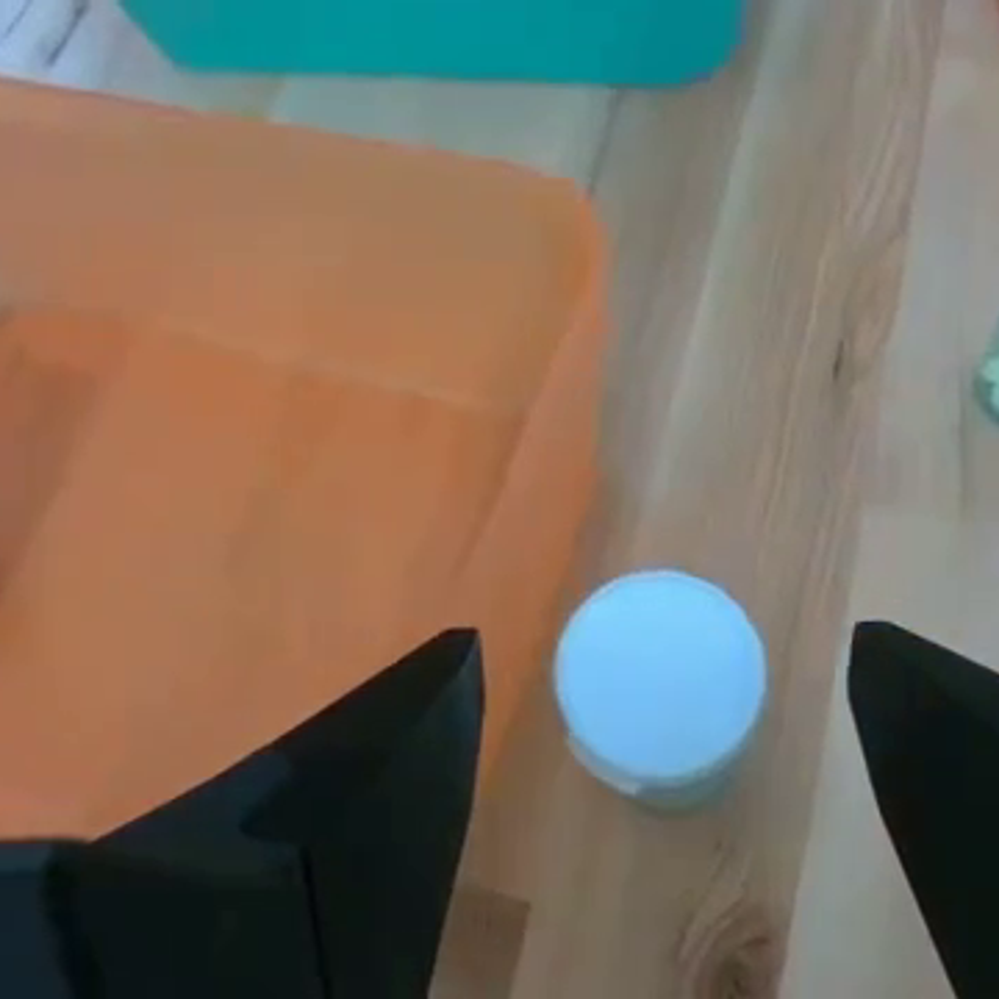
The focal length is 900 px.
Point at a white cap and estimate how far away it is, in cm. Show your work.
Location: (659, 681)
Endpoints: (613, 789), (702, 577)
Span in the image = √((702 − 613)² + (789 − 577)²) = 230 px
Actual span ≈ 2.8 cm
Depth = focal length × actual span / span in the image = 900 × 2.8 / 230 = 11.0 cm
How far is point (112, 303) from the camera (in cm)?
22.2
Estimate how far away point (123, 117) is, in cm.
16.0
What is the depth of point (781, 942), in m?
0.15
